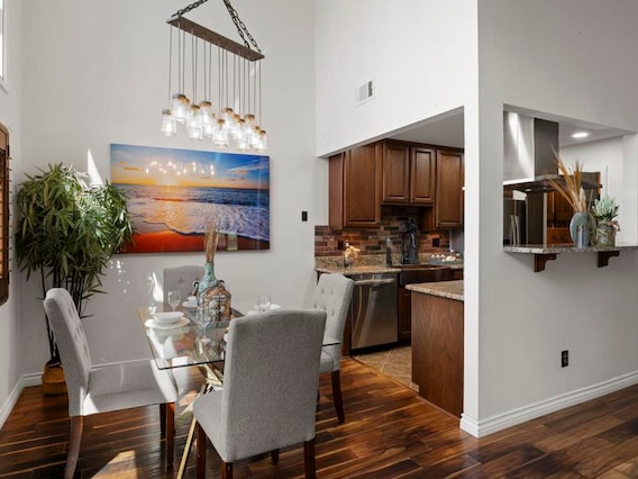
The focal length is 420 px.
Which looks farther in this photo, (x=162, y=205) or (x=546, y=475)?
(x=162, y=205)

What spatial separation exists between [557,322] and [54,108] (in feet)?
14.3

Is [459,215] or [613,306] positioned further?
[459,215]

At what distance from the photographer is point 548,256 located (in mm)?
2822

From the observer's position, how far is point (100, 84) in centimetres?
375

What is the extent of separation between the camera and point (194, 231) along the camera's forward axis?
406 cm

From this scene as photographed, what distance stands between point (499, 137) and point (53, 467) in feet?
10.7

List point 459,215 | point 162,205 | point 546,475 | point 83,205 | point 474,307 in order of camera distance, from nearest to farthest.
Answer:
point 546,475
point 474,307
point 83,205
point 162,205
point 459,215

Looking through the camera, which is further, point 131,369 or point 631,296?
point 631,296

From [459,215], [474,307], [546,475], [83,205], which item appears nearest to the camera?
[546,475]

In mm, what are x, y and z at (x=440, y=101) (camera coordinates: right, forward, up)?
(844, 2886, 951)

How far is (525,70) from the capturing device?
2.82 metres

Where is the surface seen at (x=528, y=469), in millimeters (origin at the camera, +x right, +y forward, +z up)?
(1139, 2255, -1248)

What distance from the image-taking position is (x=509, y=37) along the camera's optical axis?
2.75 metres

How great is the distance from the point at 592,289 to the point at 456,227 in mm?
2343

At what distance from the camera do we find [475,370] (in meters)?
2.64

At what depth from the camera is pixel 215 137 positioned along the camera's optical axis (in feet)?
8.45

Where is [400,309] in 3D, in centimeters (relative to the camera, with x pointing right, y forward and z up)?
(90, 460, -77)

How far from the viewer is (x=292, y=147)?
14.9 feet

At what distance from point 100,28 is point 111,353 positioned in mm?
2864

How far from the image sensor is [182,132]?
399 centimetres

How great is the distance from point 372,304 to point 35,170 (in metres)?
3.27

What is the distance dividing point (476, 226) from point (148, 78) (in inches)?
125
